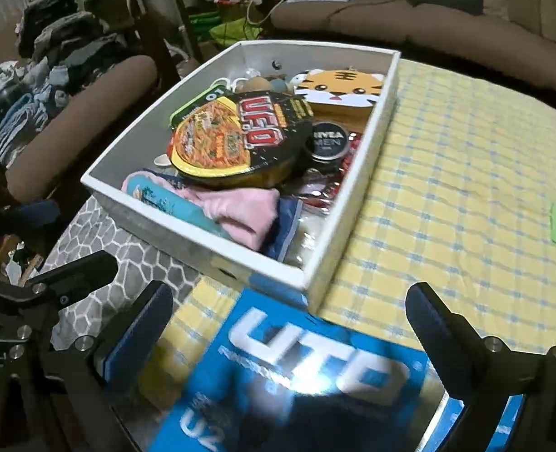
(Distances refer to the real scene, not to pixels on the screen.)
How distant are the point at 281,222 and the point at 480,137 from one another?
35.2 cm

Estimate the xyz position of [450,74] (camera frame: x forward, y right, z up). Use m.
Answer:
(0.443, 0.364, 0.313)

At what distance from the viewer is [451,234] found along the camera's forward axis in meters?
0.267

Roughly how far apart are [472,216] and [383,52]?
285 mm

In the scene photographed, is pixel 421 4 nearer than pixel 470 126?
No

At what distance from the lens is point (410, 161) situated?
12.84 inches

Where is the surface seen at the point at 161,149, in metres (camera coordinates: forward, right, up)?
(0.362, -0.165, 0.106)

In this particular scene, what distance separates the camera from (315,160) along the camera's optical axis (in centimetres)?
31.7

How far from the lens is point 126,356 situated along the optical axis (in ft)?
0.221

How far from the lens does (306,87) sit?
0.389 meters

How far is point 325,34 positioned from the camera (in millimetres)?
887

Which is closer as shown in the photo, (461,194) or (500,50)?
(461,194)

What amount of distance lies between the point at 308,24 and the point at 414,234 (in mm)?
966

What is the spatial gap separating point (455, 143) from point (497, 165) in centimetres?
7.4

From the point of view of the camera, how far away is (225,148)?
0.948 feet

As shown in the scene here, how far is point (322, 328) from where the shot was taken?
0.676ft

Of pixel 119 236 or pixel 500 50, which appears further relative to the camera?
pixel 500 50
